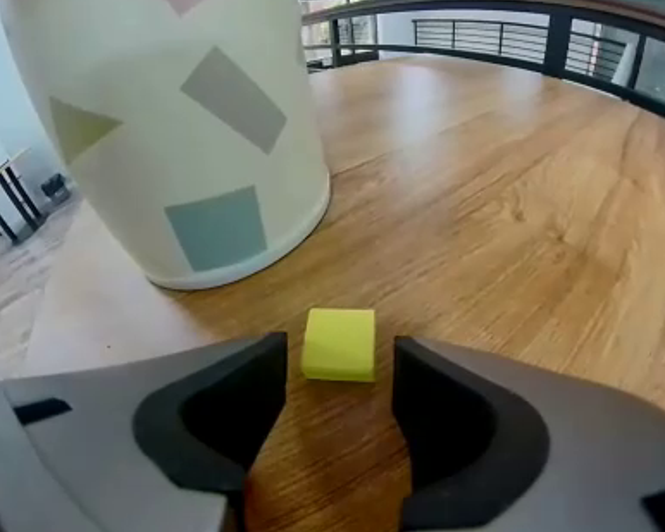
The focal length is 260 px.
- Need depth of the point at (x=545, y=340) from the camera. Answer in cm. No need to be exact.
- Around 11 cm.
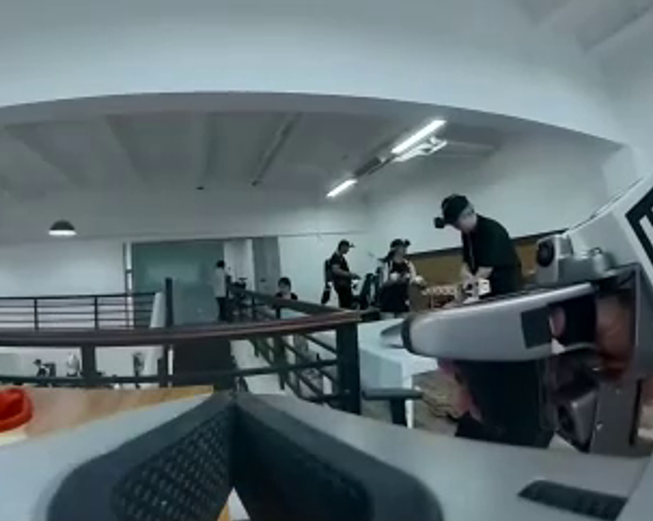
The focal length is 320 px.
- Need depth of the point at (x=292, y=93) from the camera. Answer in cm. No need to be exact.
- Around 162 cm.
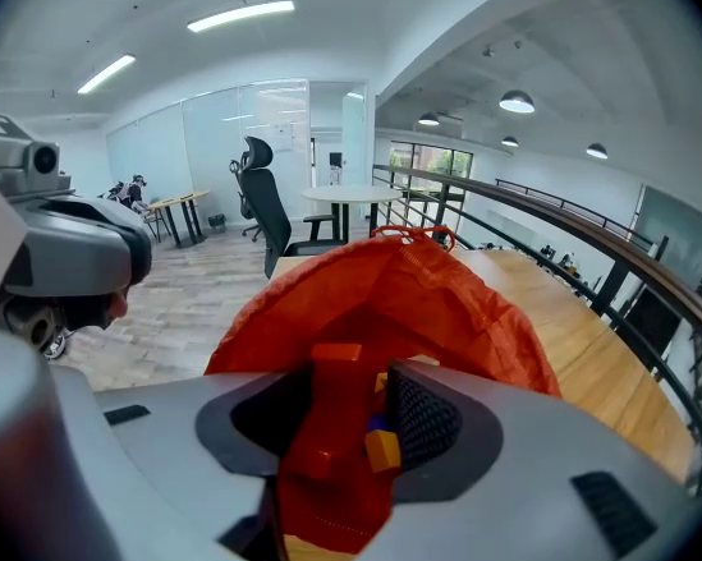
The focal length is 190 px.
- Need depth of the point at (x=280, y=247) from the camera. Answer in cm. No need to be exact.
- Around 111 cm.
